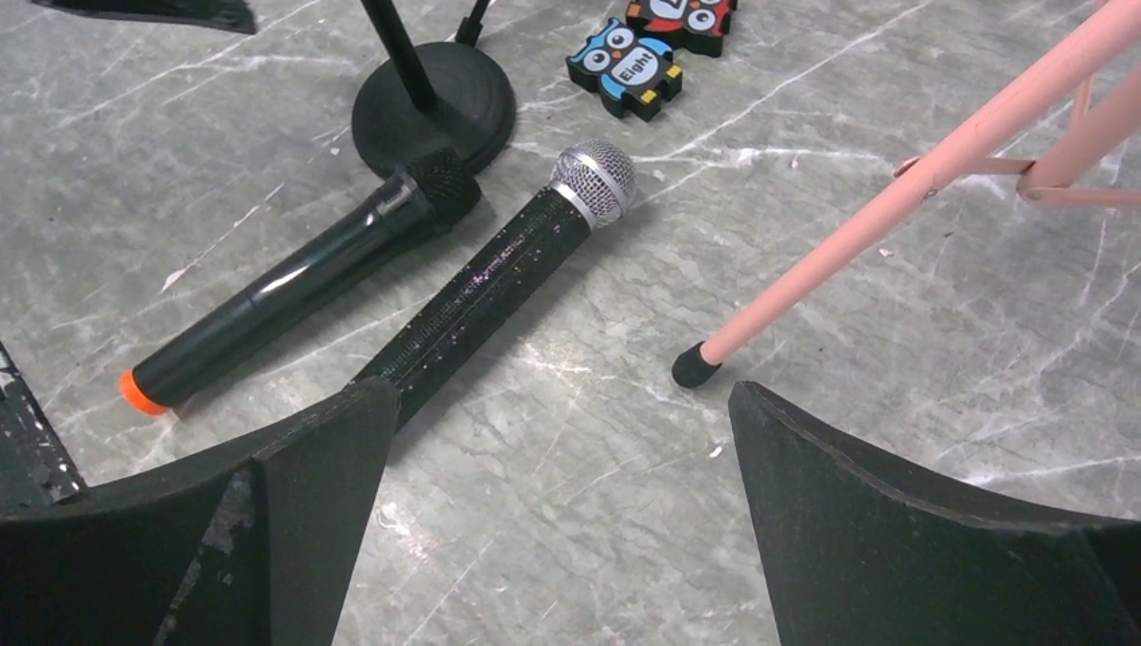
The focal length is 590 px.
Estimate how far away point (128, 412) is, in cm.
36.9
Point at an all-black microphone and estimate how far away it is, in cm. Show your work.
Pixel: (425, 198)
Opposite edges: (124, 393), (469, 171)
Apparent size = √((469 − 124)² + (393 − 171)²) = 410 px
Real size ≈ 24.0 cm
Depth = focal length × real size / apparent size = 590 × 24.0 / 410 = 34.5 cm
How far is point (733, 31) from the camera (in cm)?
40.3
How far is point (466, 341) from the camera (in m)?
0.323
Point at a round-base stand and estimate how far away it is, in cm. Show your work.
Pixel: (468, 120)
Opposite edges: (352, 112), (515, 105)
Apparent size = √((515 − 352)² + (112 − 105)²) = 163 px
Real size ≈ 11.5 cm
Depth = focal length × real size / apparent size = 590 × 11.5 / 163 = 41.6 cm
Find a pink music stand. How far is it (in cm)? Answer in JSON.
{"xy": [1103, 124], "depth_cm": 25.3}
